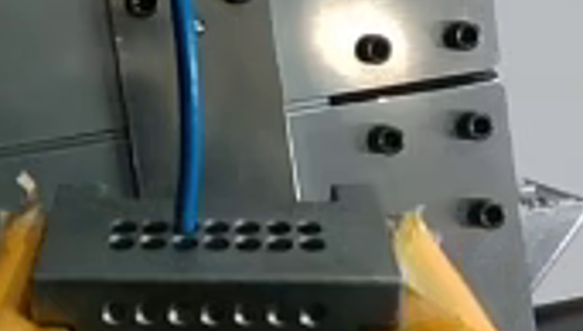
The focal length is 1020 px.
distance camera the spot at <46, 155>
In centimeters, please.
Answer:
Roughly 31.1 cm.
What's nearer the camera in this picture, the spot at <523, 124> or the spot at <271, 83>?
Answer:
The spot at <271, 83> is closer to the camera.
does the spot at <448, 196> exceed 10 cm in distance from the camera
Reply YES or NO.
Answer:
YES
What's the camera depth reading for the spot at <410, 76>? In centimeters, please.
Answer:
Roughly 33.6 cm.
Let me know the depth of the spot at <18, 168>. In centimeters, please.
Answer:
Approximately 31.0 cm.
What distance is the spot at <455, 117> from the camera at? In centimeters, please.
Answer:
34.0 cm, roughly.
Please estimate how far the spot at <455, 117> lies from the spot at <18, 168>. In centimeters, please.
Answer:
It's about 14.1 cm.
